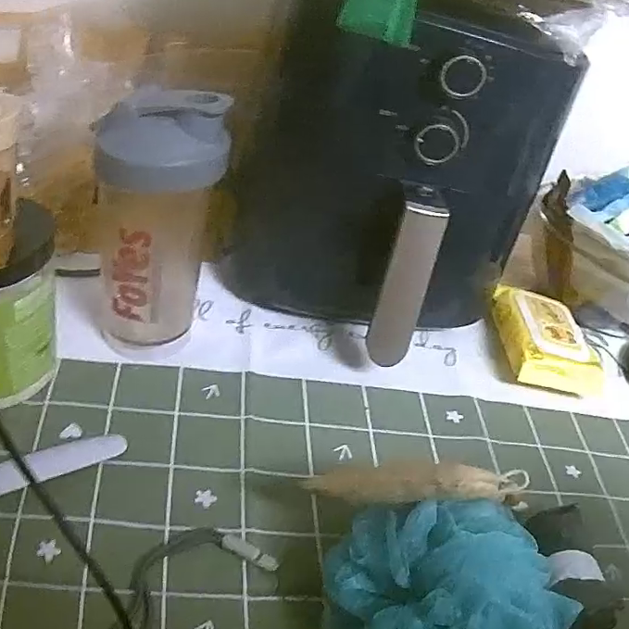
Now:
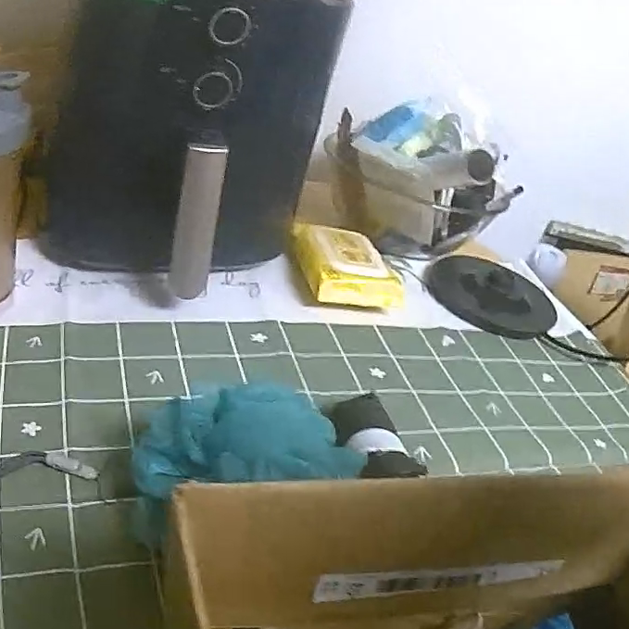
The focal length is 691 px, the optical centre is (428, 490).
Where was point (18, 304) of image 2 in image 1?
[194, 341]
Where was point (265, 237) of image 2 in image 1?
[466, 300]
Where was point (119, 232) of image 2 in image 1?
[313, 278]
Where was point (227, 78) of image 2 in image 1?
[453, 132]
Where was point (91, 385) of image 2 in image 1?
[273, 453]
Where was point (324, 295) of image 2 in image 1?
[525, 374]
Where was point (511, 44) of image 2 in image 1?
out of view
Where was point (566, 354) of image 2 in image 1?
out of view
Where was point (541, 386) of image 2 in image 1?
out of view
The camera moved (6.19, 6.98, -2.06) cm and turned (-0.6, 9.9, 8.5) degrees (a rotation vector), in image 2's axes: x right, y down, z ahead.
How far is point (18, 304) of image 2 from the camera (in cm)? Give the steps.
Same point in image 1: (194, 341)
Lens distortion: too large to triangulate
Depth ≈ 49.5 cm
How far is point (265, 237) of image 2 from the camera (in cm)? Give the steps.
Same point in image 1: (466, 300)
Lens distortion: too large to triangulate
Depth ≈ 61.7 cm
